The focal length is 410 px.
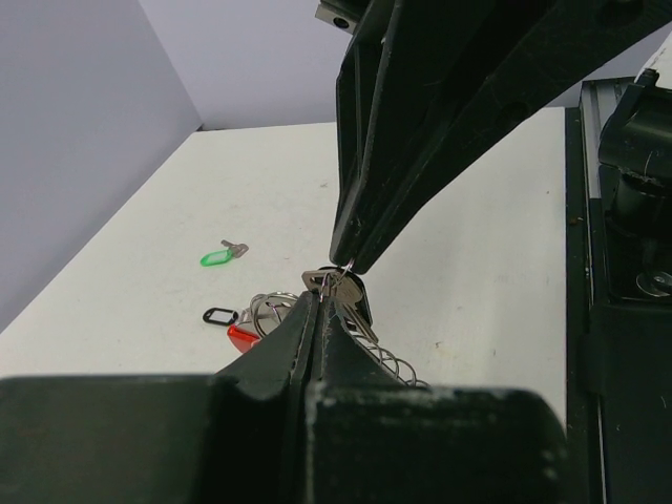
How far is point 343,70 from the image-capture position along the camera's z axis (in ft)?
0.522

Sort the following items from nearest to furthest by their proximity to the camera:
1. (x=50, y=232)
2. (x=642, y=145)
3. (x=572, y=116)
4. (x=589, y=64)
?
(x=589, y=64), (x=642, y=145), (x=572, y=116), (x=50, y=232)

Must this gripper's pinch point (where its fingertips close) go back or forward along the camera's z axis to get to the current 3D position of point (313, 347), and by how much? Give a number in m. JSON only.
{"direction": "back", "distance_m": 0.054}

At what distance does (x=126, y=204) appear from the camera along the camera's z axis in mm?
735

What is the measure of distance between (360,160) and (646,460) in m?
0.307

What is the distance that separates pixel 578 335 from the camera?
363 millimetres

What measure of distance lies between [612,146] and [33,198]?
73.4cm

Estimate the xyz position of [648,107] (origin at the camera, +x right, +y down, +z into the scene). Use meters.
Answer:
(0.244, -0.116, 0.316)

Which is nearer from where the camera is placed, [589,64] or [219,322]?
[589,64]

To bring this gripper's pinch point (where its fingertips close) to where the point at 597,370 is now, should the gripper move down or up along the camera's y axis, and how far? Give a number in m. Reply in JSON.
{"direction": "down", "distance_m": 0.076}

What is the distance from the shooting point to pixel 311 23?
0.674 m

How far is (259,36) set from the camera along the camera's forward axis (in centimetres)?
72.3

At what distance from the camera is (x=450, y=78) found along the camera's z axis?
0.389ft

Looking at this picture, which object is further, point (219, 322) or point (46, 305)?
point (46, 305)

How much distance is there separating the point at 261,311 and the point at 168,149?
77.6 cm

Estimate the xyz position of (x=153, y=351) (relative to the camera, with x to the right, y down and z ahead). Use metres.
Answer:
(-0.209, 0.110, 0.477)

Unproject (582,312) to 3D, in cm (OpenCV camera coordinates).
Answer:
(22.9, 5.1, 37.7)

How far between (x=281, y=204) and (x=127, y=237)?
26.3 centimetres

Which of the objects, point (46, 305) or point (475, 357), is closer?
point (475, 357)

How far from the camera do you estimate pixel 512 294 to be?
403 millimetres

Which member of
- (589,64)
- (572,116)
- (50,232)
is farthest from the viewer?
(50,232)

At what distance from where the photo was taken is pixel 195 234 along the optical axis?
2.020ft

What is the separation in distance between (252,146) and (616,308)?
617 mm

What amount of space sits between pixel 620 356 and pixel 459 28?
34.6 centimetres

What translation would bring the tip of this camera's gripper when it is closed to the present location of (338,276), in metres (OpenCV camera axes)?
(0.007, -0.010, 0.007)

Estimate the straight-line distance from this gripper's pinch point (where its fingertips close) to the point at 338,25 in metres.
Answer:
0.105

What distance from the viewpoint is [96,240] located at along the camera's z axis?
0.675 metres
